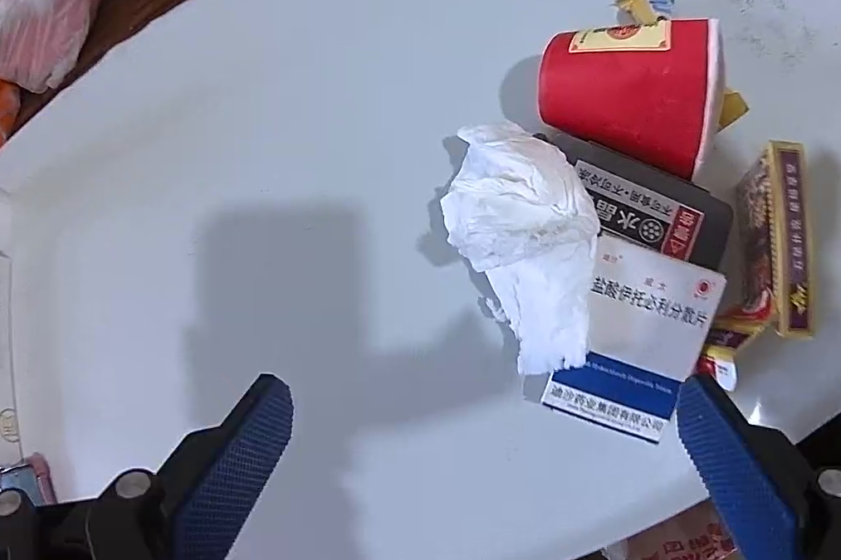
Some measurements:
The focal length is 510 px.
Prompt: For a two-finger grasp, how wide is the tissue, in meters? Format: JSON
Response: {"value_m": 0.061}

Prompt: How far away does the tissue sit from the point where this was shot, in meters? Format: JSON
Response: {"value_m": 0.213}

